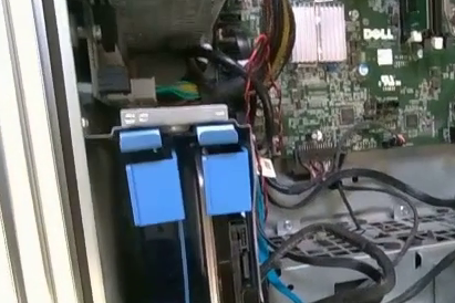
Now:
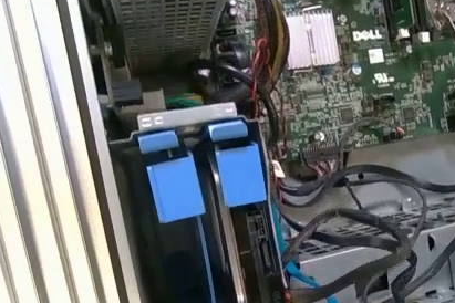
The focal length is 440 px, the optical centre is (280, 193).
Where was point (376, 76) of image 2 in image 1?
[383, 79]
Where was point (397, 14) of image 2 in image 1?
[412, 16]
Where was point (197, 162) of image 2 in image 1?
[181, 163]
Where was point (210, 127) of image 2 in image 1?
[199, 129]
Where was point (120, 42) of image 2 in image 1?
[111, 24]
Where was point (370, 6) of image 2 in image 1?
[385, 3]
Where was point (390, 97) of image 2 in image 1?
[394, 102]
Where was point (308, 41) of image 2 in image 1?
[315, 35]
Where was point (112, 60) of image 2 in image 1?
[101, 44]
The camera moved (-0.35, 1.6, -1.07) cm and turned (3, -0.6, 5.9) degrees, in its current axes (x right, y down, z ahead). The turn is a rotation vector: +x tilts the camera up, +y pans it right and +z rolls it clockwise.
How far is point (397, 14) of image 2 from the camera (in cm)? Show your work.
Same point in image 1: (412, 16)
Lens distortion: small
Corrected for the turn = (412, 16) rotated by (-3, 0.6, -5.9) degrees = (397, 29)
Shift in y = 29 - 14 = 15 px
Pixels from centre = 29 - 193 = -164 px
Depth = (focal length * move down - pixels from centre * move ahead) / shift = (440 * 1.6 - (-164) * (-1.07)) / 15 = (704 - 175.48) / 15 = 528.52 / 15 = 35.2 cm
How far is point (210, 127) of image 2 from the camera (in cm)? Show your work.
Same point in image 1: (199, 129)
Lens distortion: small
Corrected for the turn = (199, 129) rotated by (-3, 0.6, -5.9) degrees = (199, 161)
Shift in y = 161 - 127 = 34 px
Pixels from centre = 161 - 193 = -32 px
Depth = (focal length * move down - pixels from centre * move ahead) / shift = (440 * 1.6 - (-32) * (-1.07)) / 34 = (704 - 34.24) / 34 = 669.76 / 34 = 19.7 cm
